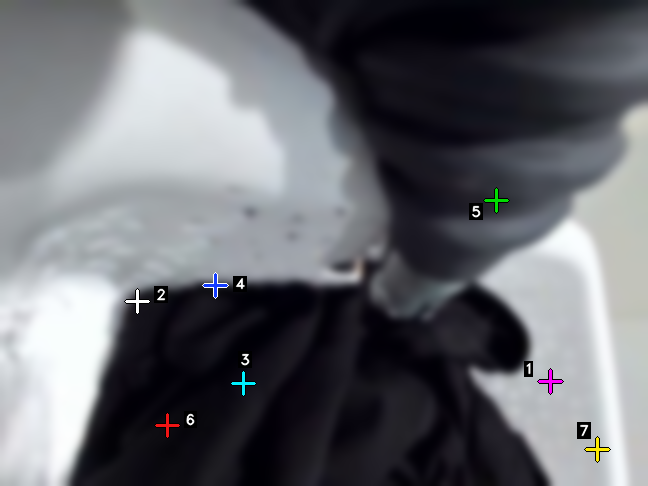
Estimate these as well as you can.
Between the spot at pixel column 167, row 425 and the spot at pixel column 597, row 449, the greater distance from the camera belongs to the spot at pixel column 597, row 449.
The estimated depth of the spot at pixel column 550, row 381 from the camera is 19 cm.
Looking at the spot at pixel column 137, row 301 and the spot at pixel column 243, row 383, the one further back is the spot at pixel column 137, row 301.
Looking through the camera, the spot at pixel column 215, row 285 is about 17 cm away.
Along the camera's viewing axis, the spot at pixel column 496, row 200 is 6 cm out.
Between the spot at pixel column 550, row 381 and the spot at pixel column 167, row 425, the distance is 22 cm.
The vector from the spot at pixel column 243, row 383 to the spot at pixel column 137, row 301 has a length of 8 cm.
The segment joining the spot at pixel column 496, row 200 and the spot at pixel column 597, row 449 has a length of 21 cm.
